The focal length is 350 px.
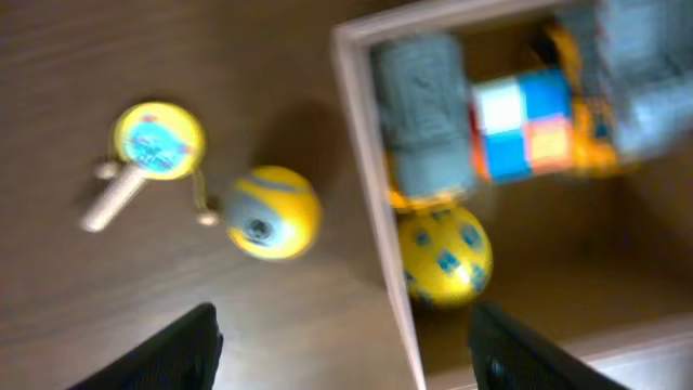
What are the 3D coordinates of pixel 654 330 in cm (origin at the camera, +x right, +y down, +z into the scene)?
(16.9, 7.4, 19.1)

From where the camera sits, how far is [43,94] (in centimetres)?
22.8

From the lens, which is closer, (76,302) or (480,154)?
(480,154)

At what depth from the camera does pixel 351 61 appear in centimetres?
13.9

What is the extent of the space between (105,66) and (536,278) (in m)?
0.334

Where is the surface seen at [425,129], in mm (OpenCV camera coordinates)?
(39, -33, 175)

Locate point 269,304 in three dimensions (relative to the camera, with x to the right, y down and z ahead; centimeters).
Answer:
(-6.3, 8.8, 28.3)

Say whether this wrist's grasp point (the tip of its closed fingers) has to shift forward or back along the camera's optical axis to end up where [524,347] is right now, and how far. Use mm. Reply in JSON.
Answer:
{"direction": "back", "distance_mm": 27}

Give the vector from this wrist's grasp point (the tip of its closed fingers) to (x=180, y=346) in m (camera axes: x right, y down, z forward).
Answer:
(-0.034, -0.002, -0.021)

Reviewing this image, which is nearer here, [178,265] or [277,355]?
[178,265]

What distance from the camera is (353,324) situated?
11.57 inches

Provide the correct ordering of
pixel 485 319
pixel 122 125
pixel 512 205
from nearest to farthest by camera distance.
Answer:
pixel 485 319 → pixel 122 125 → pixel 512 205

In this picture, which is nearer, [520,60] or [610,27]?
[610,27]

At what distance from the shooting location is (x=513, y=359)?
7.3cm

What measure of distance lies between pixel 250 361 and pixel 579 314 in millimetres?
251

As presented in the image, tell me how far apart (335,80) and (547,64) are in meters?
0.136

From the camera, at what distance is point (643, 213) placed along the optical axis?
0.790 ft

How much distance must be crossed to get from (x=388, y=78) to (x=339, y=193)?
0.108 meters

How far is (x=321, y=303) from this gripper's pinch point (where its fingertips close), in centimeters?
20.0

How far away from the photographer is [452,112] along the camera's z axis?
0.571 feet

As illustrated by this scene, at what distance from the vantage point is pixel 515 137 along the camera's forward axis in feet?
0.653

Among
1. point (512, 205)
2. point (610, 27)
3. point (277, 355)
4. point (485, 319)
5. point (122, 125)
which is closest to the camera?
point (485, 319)

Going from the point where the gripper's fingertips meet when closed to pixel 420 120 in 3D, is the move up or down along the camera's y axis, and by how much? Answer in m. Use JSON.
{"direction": "up", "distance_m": 0.071}

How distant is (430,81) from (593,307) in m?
0.176

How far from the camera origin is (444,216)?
21.9cm

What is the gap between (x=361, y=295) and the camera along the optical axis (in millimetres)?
286

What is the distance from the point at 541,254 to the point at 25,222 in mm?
390
